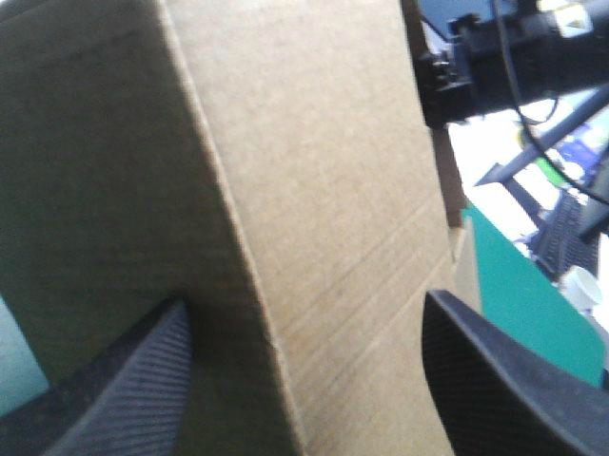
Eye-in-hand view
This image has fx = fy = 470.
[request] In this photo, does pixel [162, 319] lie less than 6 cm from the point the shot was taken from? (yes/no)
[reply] no
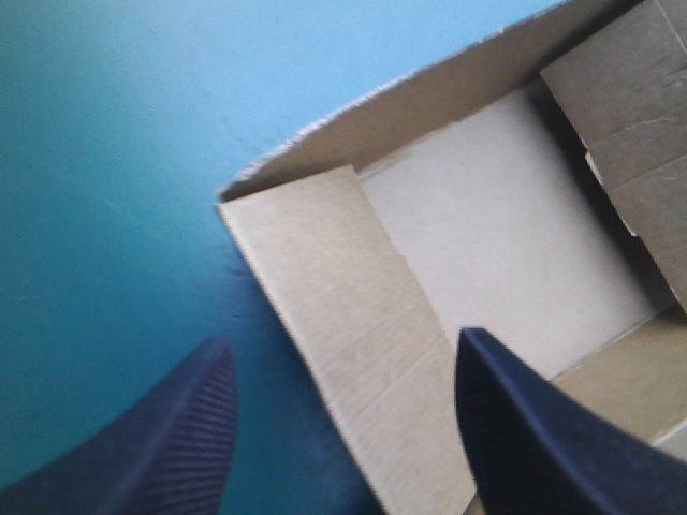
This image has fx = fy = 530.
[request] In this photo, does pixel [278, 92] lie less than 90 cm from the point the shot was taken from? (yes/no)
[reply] yes
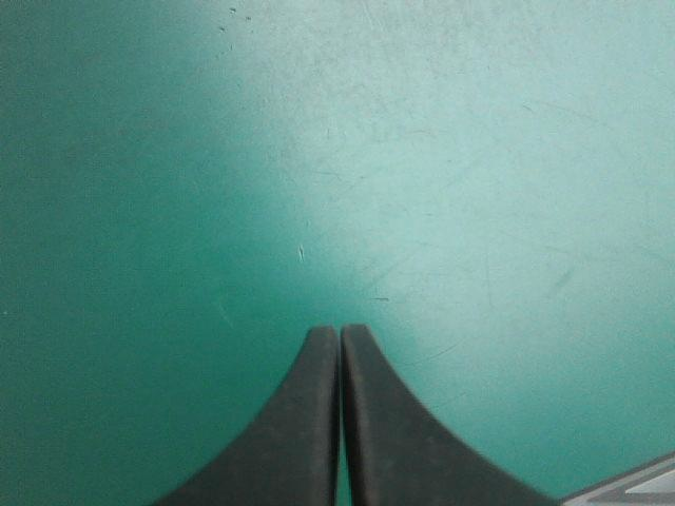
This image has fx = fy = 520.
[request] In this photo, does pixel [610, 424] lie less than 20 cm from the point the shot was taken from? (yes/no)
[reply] no
